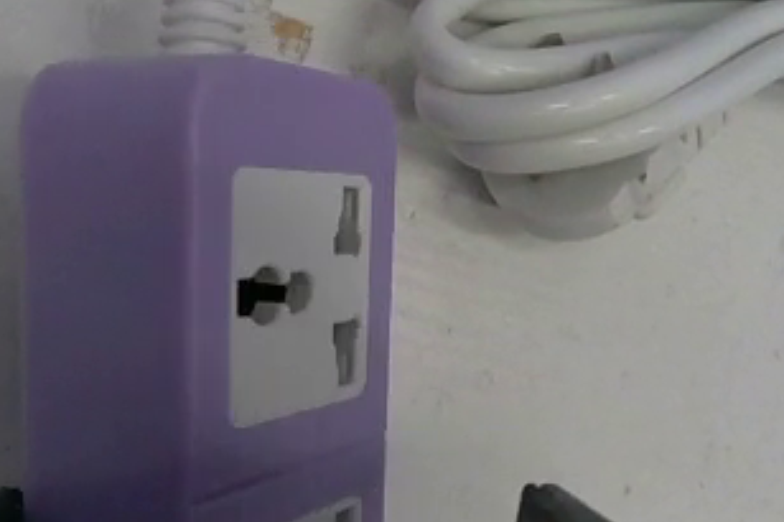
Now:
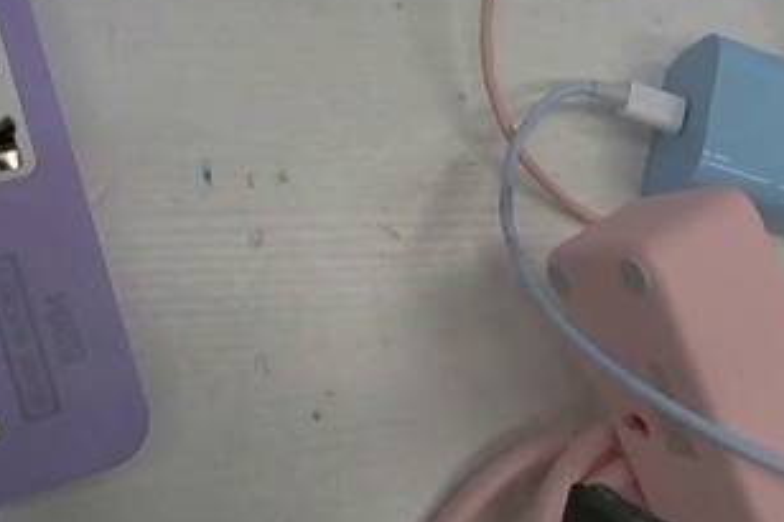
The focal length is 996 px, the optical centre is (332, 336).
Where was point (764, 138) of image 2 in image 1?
out of view
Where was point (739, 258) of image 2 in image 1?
out of view
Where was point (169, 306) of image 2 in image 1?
out of view
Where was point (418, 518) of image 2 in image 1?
out of view
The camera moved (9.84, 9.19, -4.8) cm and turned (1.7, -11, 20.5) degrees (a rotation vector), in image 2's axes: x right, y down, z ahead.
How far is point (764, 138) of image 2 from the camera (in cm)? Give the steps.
Same point in image 1: out of view, so can't triangulate
Depth by eye ≈ 24.7 cm
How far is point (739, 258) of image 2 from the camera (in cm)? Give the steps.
Same point in image 1: out of view, so can't triangulate
Depth by eye ≈ 19.5 cm
